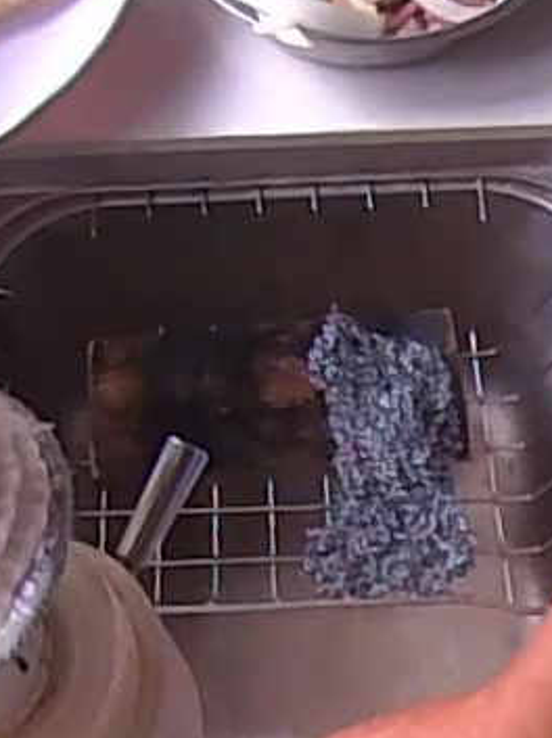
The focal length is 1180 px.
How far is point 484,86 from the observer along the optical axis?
0.604 m

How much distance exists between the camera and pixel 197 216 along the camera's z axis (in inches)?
24.54

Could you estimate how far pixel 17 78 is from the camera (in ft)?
2.069

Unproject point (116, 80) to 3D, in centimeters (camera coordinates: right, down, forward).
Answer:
(-8.7, -15.7, 62.8)

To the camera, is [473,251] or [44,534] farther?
[473,251]

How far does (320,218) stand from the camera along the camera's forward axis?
2.052ft

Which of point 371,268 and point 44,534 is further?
point 371,268

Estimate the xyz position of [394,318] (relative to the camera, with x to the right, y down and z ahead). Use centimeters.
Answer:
(6.7, -2.9, 66.8)

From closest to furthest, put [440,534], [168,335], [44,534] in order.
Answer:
[44,534]
[440,534]
[168,335]

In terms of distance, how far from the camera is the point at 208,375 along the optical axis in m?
0.647

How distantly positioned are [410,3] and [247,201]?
0.440 ft

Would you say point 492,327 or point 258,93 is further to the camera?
point 492,327

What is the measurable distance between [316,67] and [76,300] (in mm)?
182

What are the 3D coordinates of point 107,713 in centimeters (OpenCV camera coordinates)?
(-3.0, 6.0, 21.6)

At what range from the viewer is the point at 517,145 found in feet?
2.005

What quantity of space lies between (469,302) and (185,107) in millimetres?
191

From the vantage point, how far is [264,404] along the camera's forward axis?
0.640 meters

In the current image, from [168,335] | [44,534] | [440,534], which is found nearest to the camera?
[44,534]

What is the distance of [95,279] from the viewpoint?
64.0cm

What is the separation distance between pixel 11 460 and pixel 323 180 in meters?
0.457

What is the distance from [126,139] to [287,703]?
12.97 inches

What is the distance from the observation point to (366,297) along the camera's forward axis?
2.165ft

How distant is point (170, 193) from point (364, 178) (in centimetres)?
10.4
